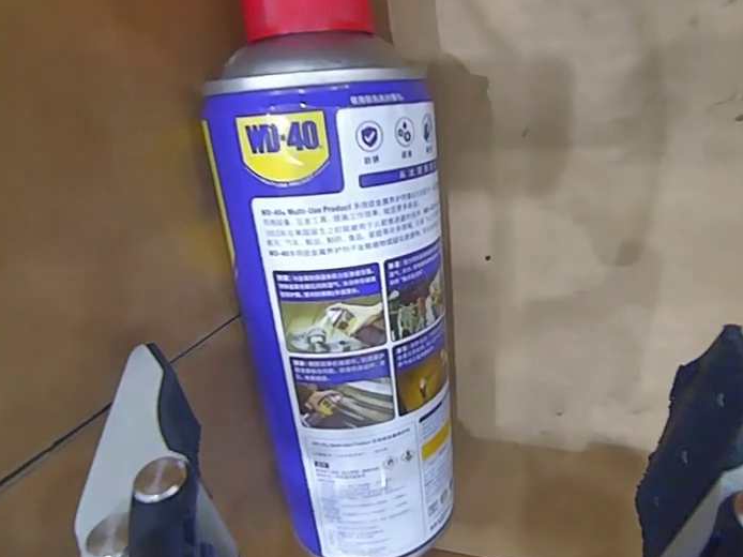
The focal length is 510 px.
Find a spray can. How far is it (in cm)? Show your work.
Pixel: (345, 255)
Edge pixels: (231, 256), (443, 219)
Span in the image = √((443 − 231)² + (256 − 219)²) = 215 px
Real span ≈ 5.9 cm
Depth = focal length × real span / span in the image = 510 × 5.9 / 215 = 14.0 cm
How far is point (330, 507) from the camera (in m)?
0.163
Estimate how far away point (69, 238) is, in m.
0.109
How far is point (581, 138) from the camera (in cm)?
16.0
